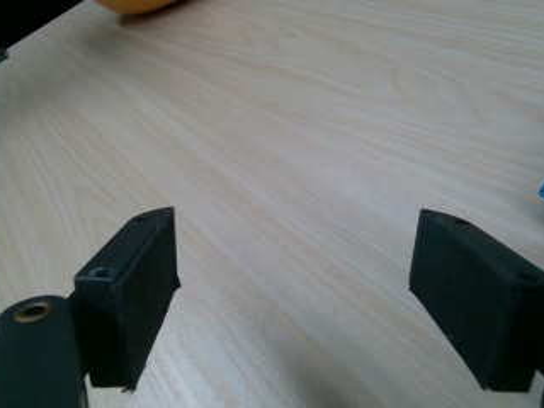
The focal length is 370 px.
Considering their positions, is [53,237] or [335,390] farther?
[53,237]

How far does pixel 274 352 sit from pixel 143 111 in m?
0.20

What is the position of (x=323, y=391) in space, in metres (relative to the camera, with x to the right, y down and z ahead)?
(0.018, 0.064, 0.126)

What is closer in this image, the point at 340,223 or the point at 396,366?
the point at 396,366

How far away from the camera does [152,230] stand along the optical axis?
8.4 cm

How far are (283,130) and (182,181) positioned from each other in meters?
0.07

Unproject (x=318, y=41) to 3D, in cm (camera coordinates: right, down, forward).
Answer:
(3.3, -11.4, 25.9)

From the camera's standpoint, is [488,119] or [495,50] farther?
[495,50]

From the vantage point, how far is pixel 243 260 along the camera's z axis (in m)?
0.17

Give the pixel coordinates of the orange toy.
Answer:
(140, 7)

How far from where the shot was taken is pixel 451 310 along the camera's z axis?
84 millimetres

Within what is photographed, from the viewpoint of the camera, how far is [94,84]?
318mm

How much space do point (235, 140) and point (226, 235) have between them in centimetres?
6.7

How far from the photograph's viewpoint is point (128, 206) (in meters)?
0.21

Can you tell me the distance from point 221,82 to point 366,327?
0.20 meters

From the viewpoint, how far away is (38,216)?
0.743ft

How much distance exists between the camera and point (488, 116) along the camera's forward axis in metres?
0.18

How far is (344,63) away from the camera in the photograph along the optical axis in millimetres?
235
